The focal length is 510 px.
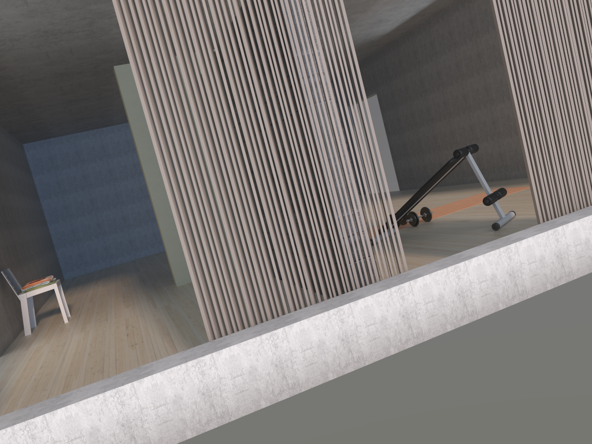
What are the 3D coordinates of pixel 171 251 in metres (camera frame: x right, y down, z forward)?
(-1.40, 0.34, 5.77)

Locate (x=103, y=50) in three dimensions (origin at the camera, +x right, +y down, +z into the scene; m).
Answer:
(-2.16, -1.92, 5.75)

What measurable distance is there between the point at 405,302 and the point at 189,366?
3.46 ft

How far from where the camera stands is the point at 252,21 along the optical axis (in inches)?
96.0

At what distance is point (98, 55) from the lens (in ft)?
19.3

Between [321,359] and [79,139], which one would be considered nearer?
[321,359]

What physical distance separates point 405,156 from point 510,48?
7.14 meters

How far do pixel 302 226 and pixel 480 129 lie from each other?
6.25m

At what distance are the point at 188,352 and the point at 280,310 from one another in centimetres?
48

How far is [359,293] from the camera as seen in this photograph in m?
2.50

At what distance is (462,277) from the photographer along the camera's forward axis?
8.50ft

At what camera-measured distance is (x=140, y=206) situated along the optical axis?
35.1 ft

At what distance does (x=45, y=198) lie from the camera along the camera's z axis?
10099 mm

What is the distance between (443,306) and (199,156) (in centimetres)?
139

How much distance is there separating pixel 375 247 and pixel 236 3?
138 cm

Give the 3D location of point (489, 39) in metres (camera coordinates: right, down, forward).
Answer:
(2.74, -2.59, 7.27)

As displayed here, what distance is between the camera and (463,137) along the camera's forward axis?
8.33m

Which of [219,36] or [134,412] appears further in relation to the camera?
[219,36]

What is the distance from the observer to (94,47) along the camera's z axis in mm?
5558

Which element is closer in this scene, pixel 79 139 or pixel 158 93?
pixel 158 93

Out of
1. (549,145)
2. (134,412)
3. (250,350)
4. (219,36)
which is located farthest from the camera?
(549,145)

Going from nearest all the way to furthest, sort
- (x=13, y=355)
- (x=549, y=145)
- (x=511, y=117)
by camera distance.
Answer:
(x=549, y=145), (x=13, y=355), (x=511, y=117)

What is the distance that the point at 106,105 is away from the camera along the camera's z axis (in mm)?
8515
